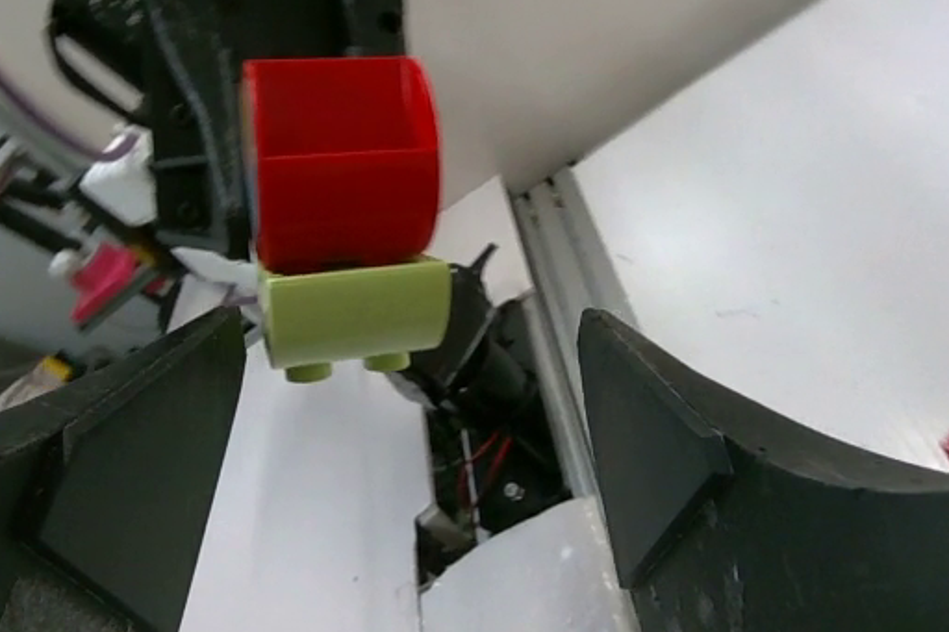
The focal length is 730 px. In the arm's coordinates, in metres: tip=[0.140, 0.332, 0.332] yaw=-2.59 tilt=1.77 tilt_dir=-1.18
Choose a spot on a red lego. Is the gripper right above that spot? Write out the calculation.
Red lego: pixel (340, 126)
Spot straight below the gripper: (408, 325)
Gap right in the image ~ 0.018 m (measured in the arm's xy plane; from this camera angle, the point appears left of the landing spot)
Gap up in the image ~ 0.002 m
Image right, in the arm's axes = (cos(yaw), sin(yaw)) = (cos(-2.59), sin(-2.59)) = (-0.852, -0.524)
Image up, in the arm's axes = (-sin(yaw), cos(yaw)) = (0.524, -0.852)
Move = gap right * image right + gap up * image up = 0.018 * (-0.852, -0.524) + 0.002 * (0.524, -0.852) = (-0.014, -0.011) m
Goal = tip + move = (0.140, 0.332) + (-0.014, -0.011) = (0.126, 0.321) m
Length of the move = sqrt((-0.014)**2 + (-0.011)**2) = 0.018 m
Lined up (within 0.02 m)? 0.018 < 0.02, so yes
